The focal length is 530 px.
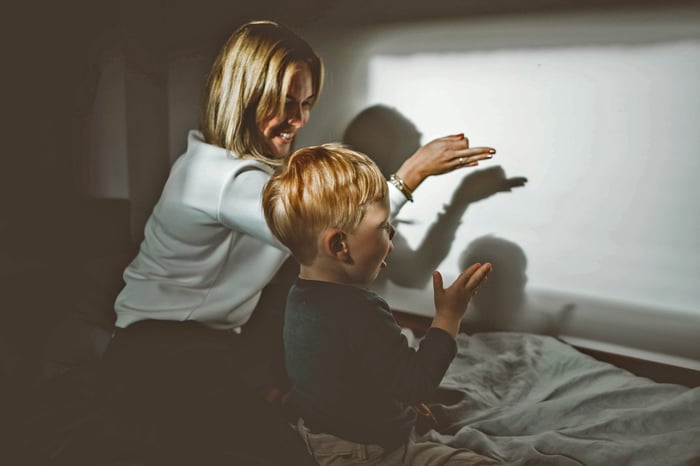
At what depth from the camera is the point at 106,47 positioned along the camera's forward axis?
1.02 metres

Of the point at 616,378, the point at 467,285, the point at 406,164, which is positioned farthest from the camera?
the point at 616,378

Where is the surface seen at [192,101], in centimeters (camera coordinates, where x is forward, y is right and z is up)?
(104, -31, 26)

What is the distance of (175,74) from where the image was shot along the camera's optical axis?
1033 millimetres

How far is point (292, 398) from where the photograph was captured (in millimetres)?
677

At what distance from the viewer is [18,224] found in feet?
3.19

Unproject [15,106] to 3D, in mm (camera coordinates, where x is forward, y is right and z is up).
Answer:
(972, -616, 233)

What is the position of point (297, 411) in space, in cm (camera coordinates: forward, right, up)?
(67, -7, -23)

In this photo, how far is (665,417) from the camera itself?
0.75 m

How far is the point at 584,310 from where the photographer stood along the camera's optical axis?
1009 mm

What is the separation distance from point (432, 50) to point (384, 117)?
0.15m

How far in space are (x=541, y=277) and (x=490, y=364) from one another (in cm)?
21

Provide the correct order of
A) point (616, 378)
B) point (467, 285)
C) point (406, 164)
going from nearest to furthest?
1. point (467, 285)
2. point (406, 164)
3. point (616, 378)

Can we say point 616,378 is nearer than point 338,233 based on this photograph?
No

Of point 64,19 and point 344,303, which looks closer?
point 344,303

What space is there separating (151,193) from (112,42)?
0.30m

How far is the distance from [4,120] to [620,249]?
3.78 ft

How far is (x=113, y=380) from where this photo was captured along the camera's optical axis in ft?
2.54

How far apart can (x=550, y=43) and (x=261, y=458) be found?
808mm

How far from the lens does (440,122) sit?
0.97 meters

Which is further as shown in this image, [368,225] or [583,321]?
[583,321]

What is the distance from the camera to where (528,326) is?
3.34ft

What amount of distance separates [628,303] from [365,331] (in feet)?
2.05
